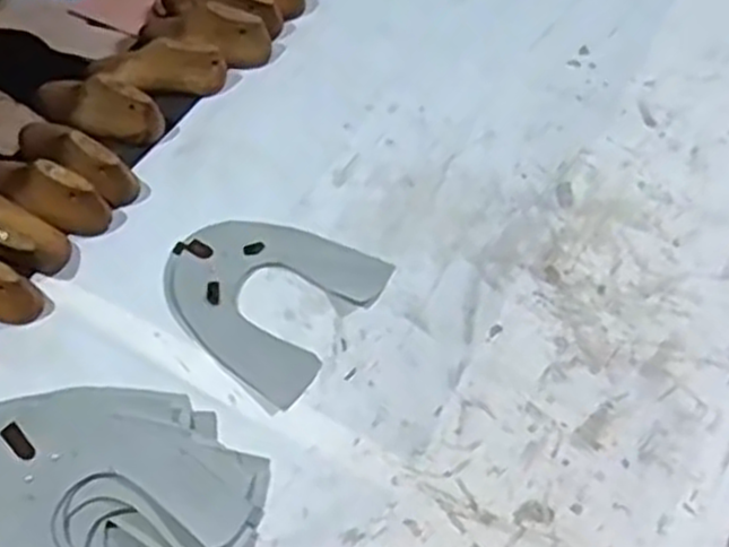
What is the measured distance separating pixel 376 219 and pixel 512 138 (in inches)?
6.43

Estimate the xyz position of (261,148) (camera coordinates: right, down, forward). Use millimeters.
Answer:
(-99, -120, 835)

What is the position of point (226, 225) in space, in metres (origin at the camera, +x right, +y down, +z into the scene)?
(-0.122, -0.042, 0.769)

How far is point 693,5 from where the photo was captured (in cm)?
93.0

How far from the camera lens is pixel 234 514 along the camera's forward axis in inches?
23.98

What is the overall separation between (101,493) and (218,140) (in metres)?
0.374

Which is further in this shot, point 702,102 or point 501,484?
point 702,102

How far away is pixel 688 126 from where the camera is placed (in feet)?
2.732

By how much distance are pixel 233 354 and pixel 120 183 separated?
0.649 feet

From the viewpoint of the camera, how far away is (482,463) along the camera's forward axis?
644mm

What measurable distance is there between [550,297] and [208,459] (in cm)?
30.6

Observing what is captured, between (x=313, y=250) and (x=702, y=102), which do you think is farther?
(x=702, y=102)

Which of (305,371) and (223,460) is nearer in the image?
(223,460)

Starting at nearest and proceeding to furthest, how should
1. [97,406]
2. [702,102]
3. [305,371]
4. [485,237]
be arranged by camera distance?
[97,406], [305,371], [485,237], [702,102]

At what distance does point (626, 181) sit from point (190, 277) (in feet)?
1.297

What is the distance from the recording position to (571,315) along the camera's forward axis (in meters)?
0.716

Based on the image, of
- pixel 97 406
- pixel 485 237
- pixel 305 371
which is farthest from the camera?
pixel 485 237

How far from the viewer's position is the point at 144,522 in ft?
1.924

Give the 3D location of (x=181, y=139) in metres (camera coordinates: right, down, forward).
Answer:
(-0.177, -0.130, 0.840)

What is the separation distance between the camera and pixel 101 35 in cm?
112.2

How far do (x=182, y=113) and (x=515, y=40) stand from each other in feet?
1.153

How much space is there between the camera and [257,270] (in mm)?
746

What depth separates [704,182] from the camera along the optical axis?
2.615ft
